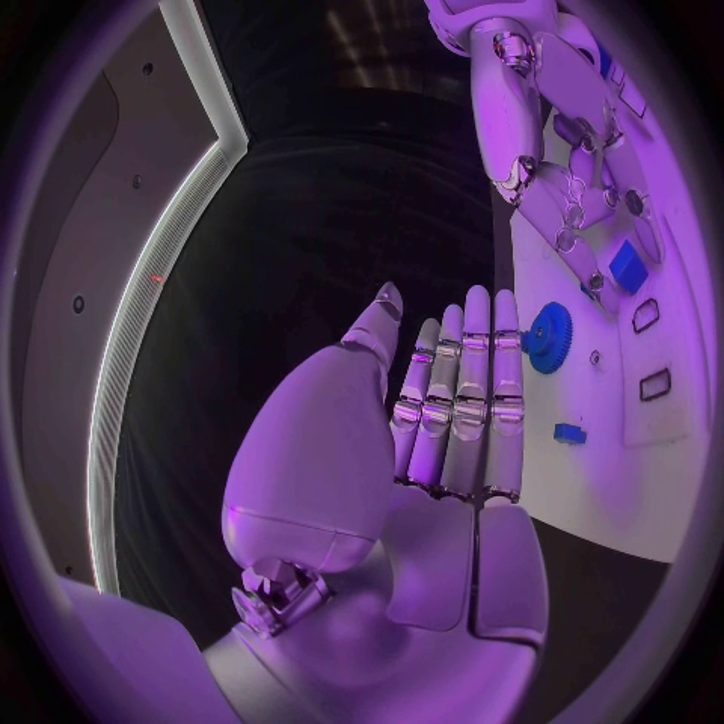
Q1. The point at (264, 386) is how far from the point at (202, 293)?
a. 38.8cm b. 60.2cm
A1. b

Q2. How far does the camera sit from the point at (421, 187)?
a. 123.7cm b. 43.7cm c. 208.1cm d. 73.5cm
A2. d

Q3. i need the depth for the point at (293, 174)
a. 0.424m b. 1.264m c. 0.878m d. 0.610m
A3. c

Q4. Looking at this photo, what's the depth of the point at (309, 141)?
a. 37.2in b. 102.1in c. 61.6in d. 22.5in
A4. a

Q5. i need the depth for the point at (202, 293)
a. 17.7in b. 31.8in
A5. b

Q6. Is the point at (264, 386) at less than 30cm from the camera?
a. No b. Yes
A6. a

